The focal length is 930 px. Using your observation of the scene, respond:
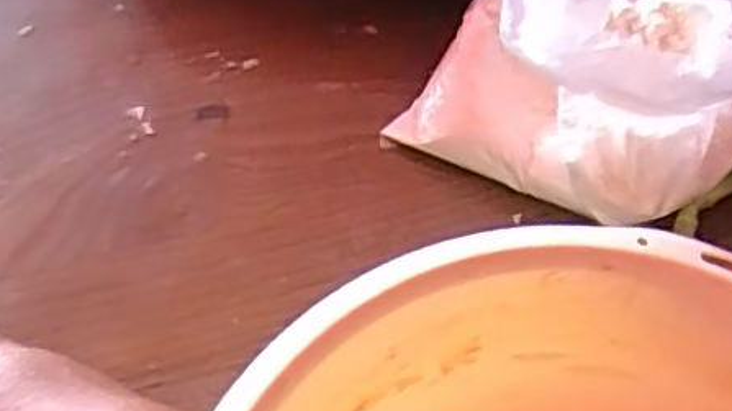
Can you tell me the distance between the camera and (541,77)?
16.18 inches

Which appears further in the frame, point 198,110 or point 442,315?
point 198,110

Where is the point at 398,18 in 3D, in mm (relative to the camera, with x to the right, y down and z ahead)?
(17, -97, 479)

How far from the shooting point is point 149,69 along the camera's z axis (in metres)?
0.463

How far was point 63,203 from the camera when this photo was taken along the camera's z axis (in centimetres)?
42.4

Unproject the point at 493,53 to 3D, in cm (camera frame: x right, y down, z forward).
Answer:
(5.8, -6.9, 41.4)

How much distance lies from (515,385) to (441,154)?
0.407 feet

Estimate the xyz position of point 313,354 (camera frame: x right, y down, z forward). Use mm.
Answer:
(-16, 45, 284)

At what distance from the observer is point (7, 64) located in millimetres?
462

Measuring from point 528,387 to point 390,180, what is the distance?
0.127 m

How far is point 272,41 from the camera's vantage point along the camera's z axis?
0.472 m

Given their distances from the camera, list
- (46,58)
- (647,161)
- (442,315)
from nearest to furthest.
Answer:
(442,315) → (647,161) → (46,58)

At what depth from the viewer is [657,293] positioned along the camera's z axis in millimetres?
309

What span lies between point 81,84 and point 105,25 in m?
0.038

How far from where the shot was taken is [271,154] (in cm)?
44.0

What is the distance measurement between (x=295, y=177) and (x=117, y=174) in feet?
0.267

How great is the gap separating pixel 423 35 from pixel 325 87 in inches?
2.27

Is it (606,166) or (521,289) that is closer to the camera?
(521,289)

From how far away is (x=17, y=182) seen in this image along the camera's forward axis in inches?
16.83

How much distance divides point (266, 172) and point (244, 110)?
37 millimetres

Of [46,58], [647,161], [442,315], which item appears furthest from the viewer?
[46,58]

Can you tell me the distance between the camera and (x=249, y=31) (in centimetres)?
47.6

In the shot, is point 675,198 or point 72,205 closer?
point 675,198
